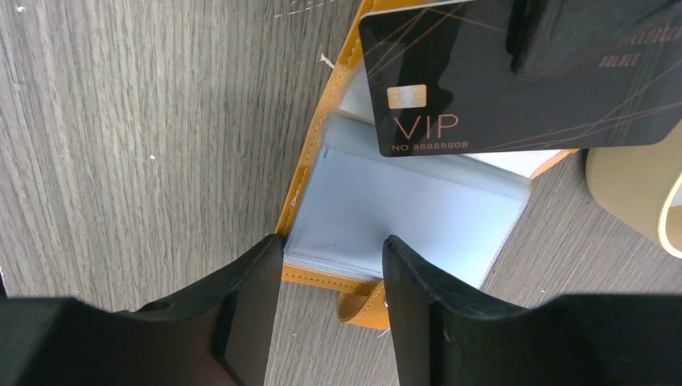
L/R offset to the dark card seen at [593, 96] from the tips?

0.071 metres to the right, roughly.

